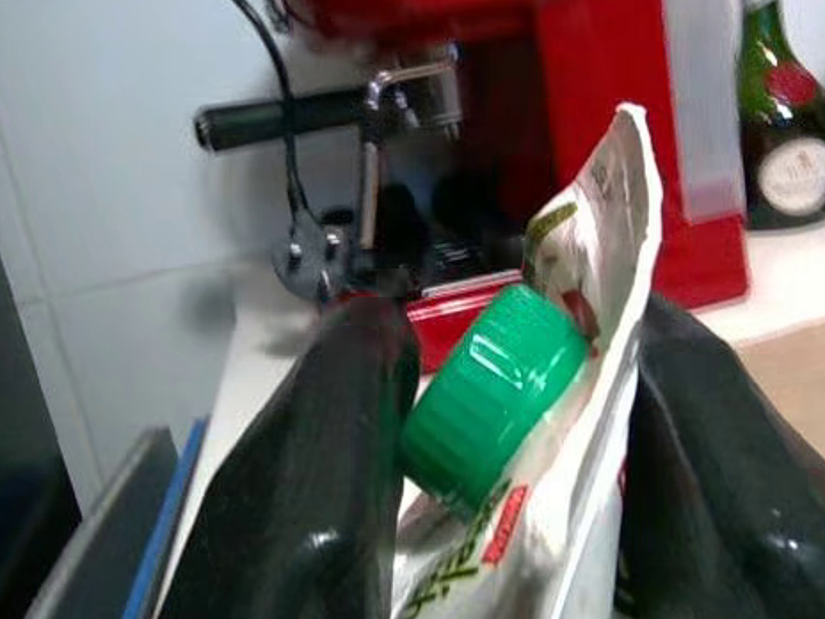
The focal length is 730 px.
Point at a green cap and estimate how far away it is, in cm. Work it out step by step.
Location: (520, 354)
Edge pixels: (423, 489), (555, 306)
Apparent size = √((555 − 423)² + (489 − 306)²) = 226 px
Real size ≈ 2.5 cm
Depth = focal length × real size ÷ apparent size = 730 × 2.5 ÷ 226 = 8.1 cm
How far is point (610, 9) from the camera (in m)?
0.372
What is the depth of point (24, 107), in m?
0.509
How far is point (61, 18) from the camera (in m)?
0.510
